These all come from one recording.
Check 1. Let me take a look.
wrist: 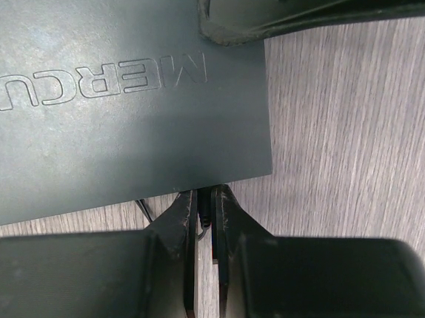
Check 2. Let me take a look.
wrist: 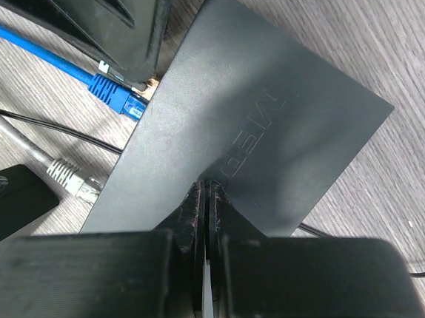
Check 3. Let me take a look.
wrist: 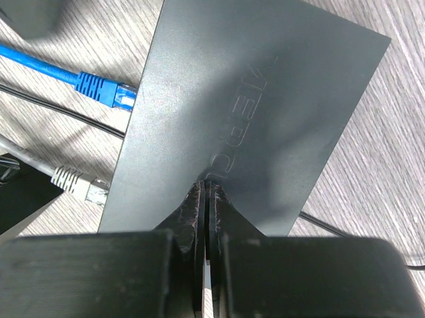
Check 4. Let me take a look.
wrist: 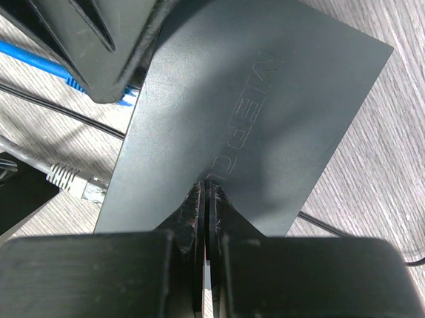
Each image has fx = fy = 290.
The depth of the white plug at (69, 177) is 6 in.
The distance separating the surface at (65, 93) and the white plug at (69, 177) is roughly 2 in.
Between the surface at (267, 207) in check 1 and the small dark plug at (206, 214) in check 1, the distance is 2 in.
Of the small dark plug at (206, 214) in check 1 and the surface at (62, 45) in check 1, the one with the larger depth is the small dark plug at (206, 214) in check 1.
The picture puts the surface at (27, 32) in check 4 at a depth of 4 in.
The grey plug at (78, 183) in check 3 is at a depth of 6 in.
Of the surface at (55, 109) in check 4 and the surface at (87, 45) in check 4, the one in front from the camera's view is the surface at (87, 45) in check 4.
